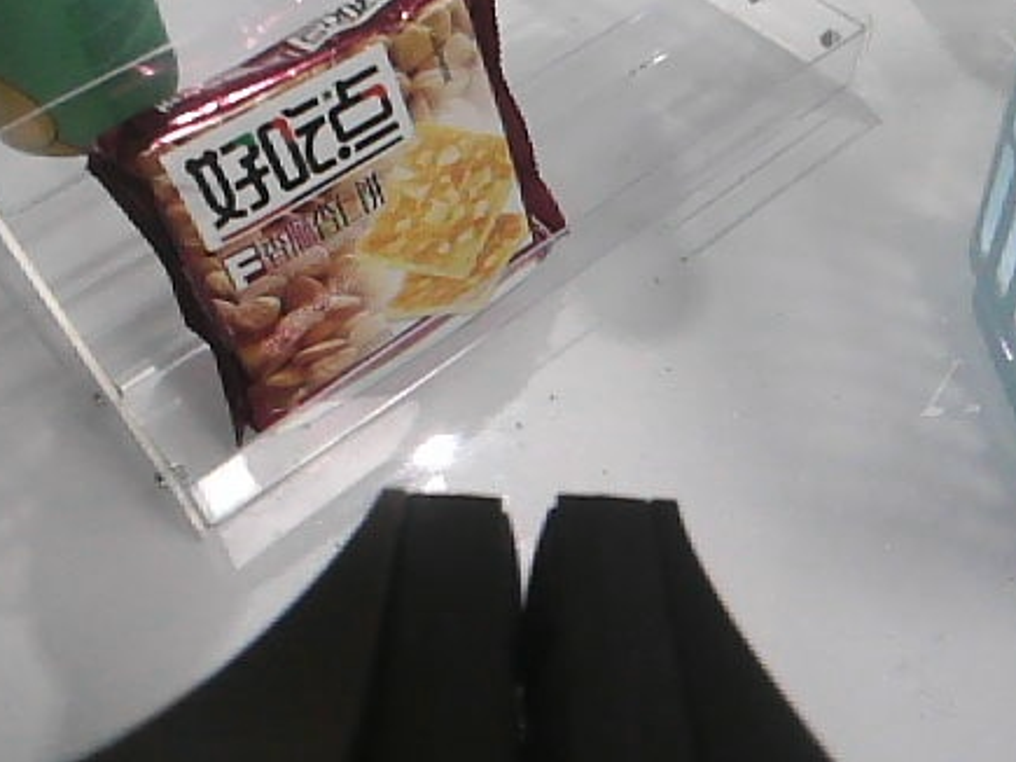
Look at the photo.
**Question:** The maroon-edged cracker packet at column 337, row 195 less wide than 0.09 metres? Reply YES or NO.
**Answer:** NO.

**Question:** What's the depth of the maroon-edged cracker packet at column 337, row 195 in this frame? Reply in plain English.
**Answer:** The maroon-edged cracker packet at column 337, row 195 sits 370 millimetres from the camera.

